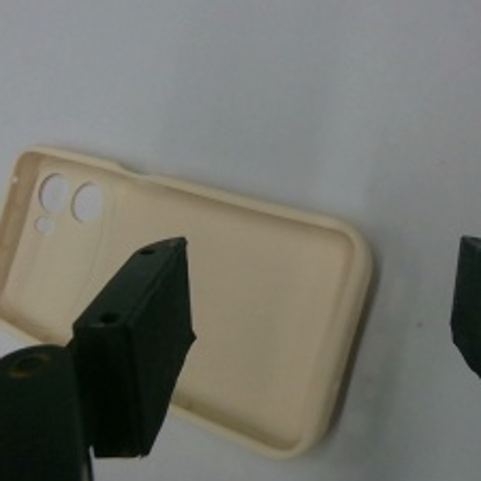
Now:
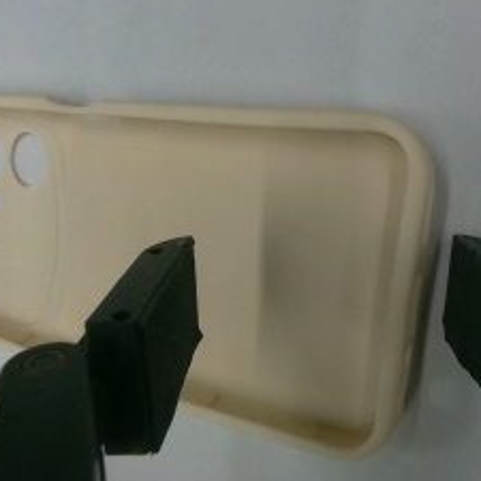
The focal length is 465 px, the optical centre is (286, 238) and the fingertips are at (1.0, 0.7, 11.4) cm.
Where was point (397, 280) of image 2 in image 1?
[335, 334]
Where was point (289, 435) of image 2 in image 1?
[241, 436]
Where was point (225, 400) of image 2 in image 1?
[197, 408]
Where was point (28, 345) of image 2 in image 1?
[33, 344]
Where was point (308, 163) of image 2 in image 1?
[290, 244]
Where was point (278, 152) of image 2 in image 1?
[272, 233]
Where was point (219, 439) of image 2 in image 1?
[185, 440]
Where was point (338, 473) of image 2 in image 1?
[271, 475]
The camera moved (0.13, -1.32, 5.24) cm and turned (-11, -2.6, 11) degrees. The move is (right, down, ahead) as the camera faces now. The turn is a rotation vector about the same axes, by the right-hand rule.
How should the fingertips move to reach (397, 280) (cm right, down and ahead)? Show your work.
In image 1: (335, 334)
Lens distortion: small
Corrected for the turn = (335, 334) rotated by (11, 2.6, -11) degrees = (364, 231)
Parallax in y = 231 - 280 = -49 px
Pixels from centre = 231 - 238 = -7 px
Depth = (focal length * move down - pixels from centre * move ahead) / parallax = (465 * (-1.32) - (-7) * 5.24) / (-49) = (-613.8 - (-36.68)) / (-49) = -577.12 / (-49) = 11.8 cm
Right of the camera = (x - centre x) * depth / focal length = (397 - 286) * 11.8 / 465 = 2.8 cm
Down from the camera = (y - centre y) * depth / focal length = (280 - 238) * 11.8 / 465 = 1.1 cm
Offset = (right, down, depth) - fingertips = (2.8, 1.1, 11.8) - (1.0, 0.7, 11.4) = (1.8, 0.4, 0.4) cm
If I closed now, would that point be between the fingertips? yes
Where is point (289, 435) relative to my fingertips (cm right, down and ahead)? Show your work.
In image 1: (241, 436)
Lens distortion: small
Corrected for the turn = (241, 436) rotated by (11, 2.6, -11) degrees = (292, 340)
Parallax in y = 340 - 435 = -95 px
Pixels from centre = 340 - 238 = 102 px
Depth = (focal length * move down - pixels from centre * move ahead) / parallax = (465 * (-1.32) - 102 * 5.24) / (-95) = (-613.8 - 534.48) / (-95) = -1148.28 / (-95) = 12.1 cm
Right of the camera = (x - centre x) * depth / focal length = (289 - 286) * 12.1 / 465 = 0.1 cm
Down from the camera = (y - centre y) * depth / focal length = (435 - 238) * 12.1 / 465 = 5.1 cm
Offset = (right, down, depth) - fingertips = (0.1, 5.1, 12.1) - (1.0, 0.7, 11.4) = (-0.9, 4.4, 0.7) cm
If I closed now, would that point be between the fingertips? no
